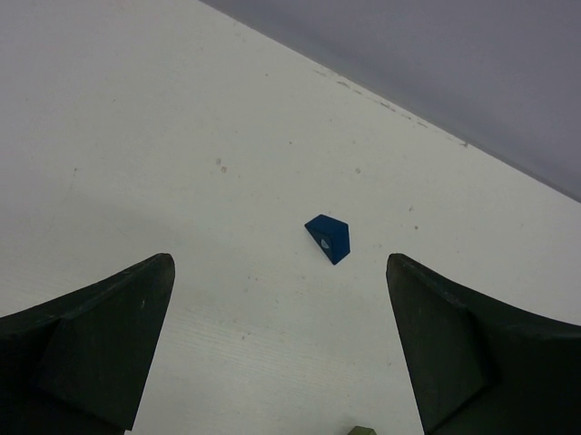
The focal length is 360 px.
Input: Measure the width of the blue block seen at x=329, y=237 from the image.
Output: Probably around 4 cm.
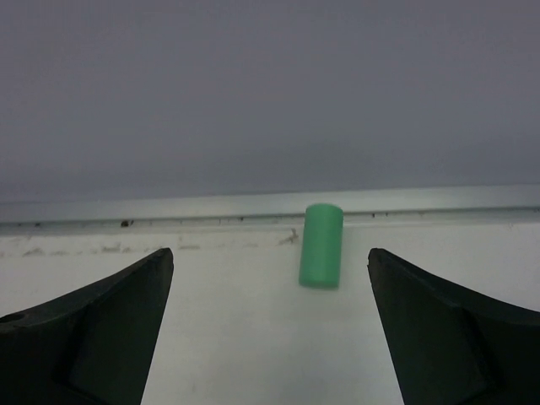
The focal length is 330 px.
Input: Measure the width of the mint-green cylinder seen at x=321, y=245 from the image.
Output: Probably around 3 cm.
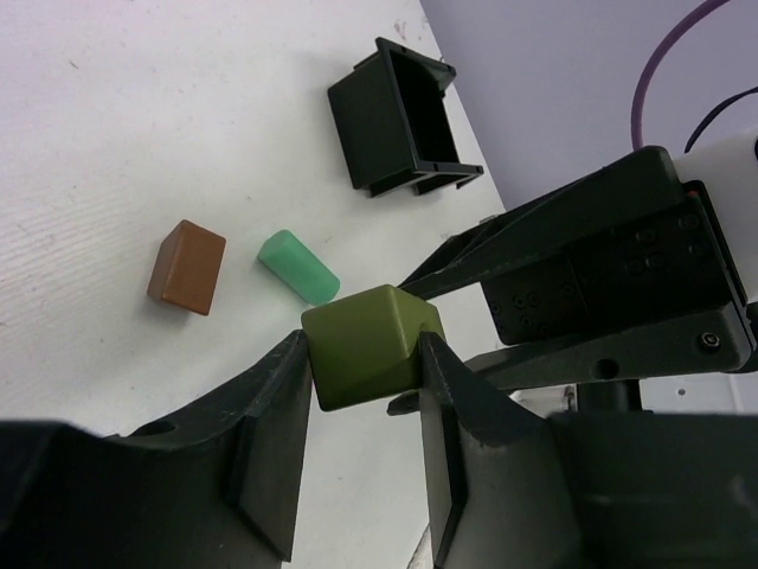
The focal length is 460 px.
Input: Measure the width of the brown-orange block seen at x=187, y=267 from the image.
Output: Probably around 4 cm.
